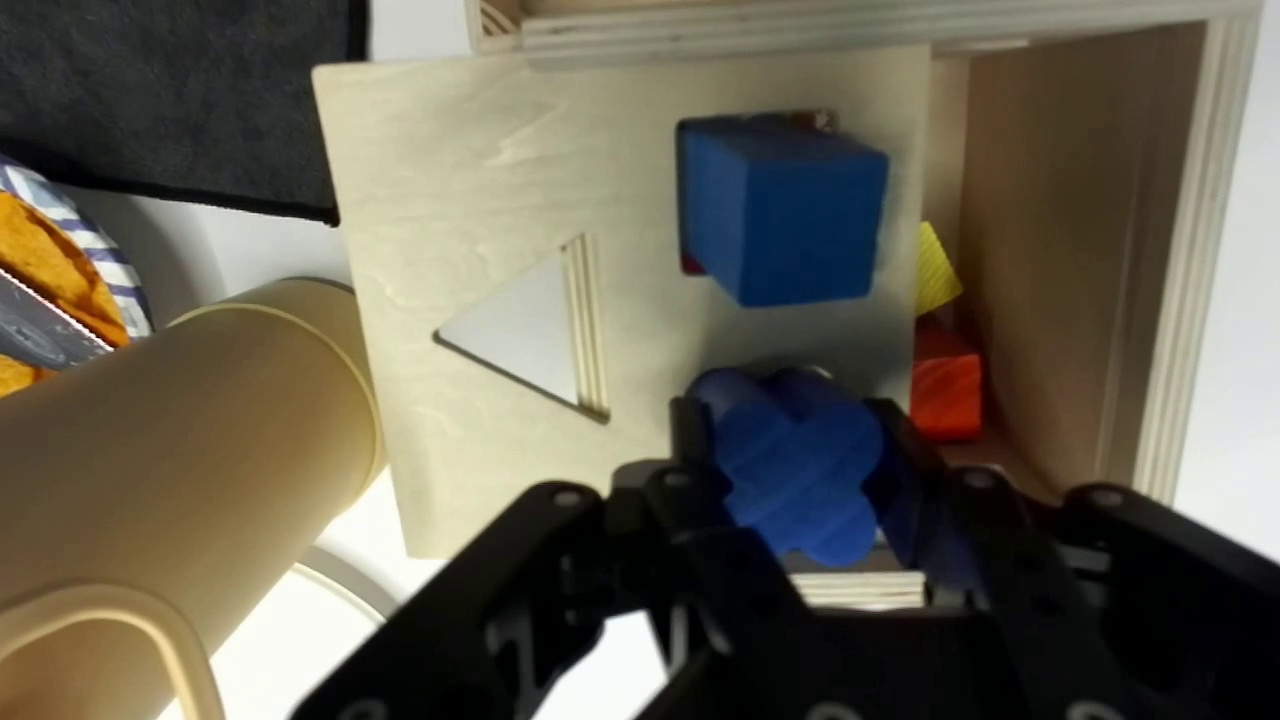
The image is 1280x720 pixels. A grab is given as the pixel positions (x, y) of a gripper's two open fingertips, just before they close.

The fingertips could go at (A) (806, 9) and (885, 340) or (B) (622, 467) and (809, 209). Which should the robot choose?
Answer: A

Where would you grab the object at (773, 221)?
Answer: [[634, 202], [911, 202]]

